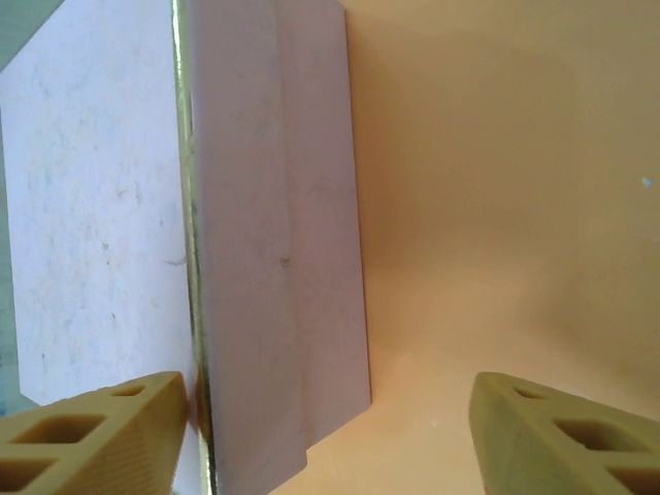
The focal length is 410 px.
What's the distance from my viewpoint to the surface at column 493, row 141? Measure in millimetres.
It's 117 mm away.
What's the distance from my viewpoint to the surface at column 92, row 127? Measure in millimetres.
It's 125 mm away.
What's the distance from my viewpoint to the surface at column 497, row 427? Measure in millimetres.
It's 81 mm away.
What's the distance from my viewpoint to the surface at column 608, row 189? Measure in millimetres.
It's 100 mm away.
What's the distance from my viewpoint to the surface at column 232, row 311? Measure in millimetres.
It's 94 mm away.
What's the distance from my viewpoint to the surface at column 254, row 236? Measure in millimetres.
It's 101 mm away.
